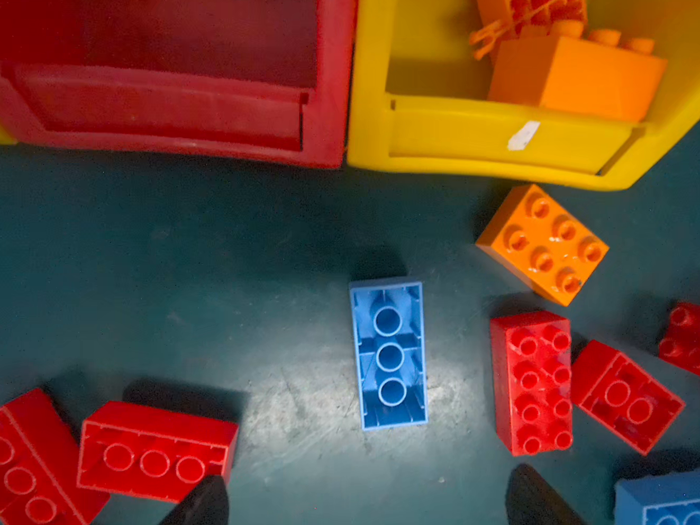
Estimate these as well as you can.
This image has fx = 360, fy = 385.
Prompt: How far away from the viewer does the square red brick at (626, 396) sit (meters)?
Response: 0.179 meters.

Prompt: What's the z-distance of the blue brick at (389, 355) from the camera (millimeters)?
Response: Depth: 172 millimeters.

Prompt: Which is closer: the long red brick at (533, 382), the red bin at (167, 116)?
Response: Closer: the red bin

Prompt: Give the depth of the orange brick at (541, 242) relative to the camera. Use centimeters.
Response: It's roughly 16.6 centimeters from the lens.

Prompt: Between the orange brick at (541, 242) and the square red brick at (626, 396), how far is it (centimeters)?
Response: That's roughly 8.8 centimeters.

